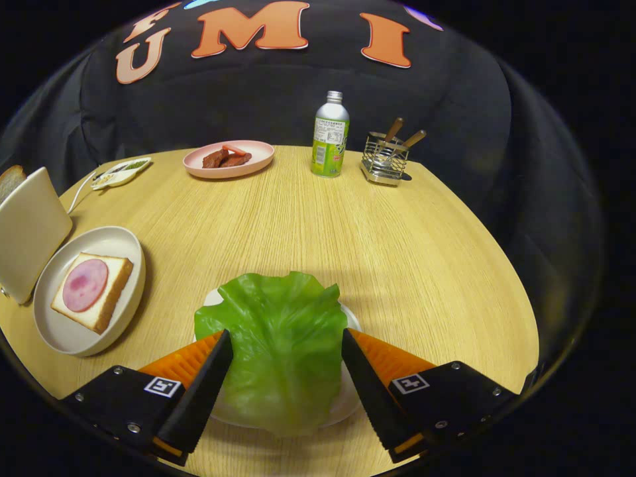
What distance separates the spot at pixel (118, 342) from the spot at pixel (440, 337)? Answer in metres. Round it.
About 0.32 metres, straight-line.
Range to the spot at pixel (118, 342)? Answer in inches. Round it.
4 inches.
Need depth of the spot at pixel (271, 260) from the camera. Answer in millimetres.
It's roughly 233 millimetres from the lens.
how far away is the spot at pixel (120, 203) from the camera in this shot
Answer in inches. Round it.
It's about 11 inches away.
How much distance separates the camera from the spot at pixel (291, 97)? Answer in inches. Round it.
That's 20 inches.
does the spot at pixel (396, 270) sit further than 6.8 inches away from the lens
yes
